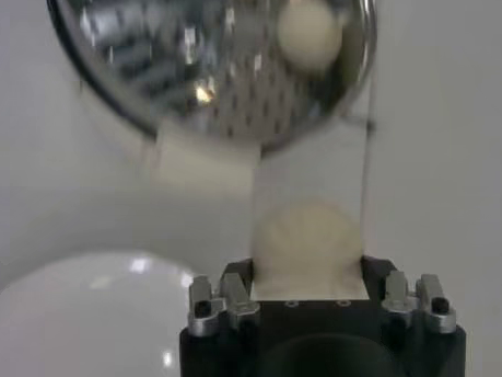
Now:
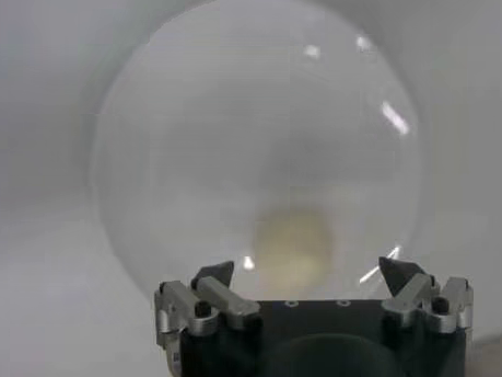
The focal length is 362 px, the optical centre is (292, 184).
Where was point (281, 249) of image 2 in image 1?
out of view
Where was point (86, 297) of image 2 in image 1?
out of view
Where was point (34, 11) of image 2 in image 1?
out of view
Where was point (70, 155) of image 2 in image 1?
out of view
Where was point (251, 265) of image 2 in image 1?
out of view
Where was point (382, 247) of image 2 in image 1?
out of view
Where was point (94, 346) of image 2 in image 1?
out of view
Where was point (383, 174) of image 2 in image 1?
out of view
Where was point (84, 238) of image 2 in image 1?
out of view
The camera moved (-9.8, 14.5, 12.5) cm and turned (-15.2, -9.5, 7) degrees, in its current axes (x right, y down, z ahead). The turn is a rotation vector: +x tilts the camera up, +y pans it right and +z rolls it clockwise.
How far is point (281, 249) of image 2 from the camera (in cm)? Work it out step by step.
In image 1: out of view, so can't triangulate
Depth ≈ 35.9 cm
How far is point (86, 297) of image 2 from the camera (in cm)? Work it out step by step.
In image 1: out of view, so can't triangulate
Depth ≈ 30.7 cm
